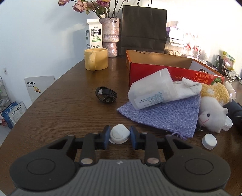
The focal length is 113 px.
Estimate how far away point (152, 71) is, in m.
0.253
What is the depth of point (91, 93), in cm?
27.1
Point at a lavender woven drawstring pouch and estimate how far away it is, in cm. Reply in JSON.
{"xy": [165, 114], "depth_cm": 17.7}
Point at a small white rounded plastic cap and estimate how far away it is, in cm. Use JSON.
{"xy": [119, 133], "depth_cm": 13.8}
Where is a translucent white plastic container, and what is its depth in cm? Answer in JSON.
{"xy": [152, 91], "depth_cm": 17.9}
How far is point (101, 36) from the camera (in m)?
0.528
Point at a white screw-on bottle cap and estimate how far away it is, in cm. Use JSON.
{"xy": [209, 141], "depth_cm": 13.3}
